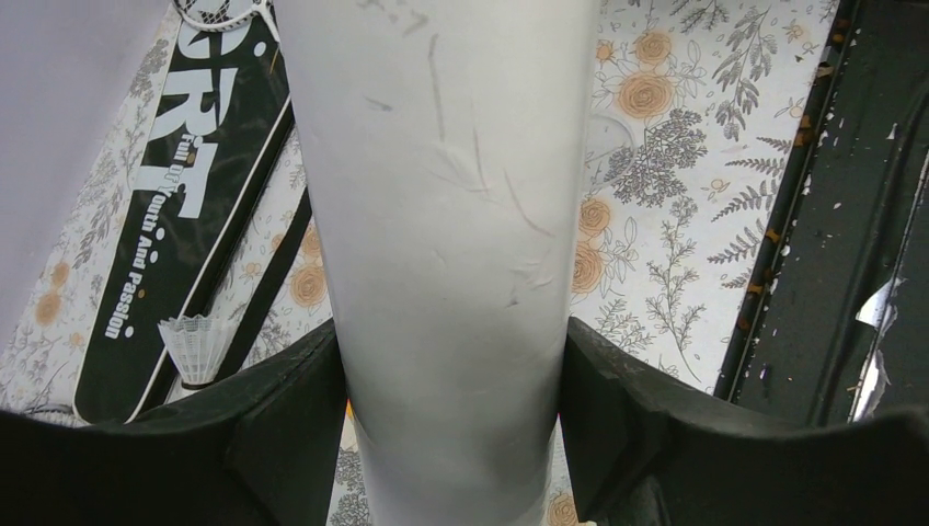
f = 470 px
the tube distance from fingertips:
9 cm.
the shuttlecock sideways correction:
Left by 24 cm.
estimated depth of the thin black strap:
44 cm.
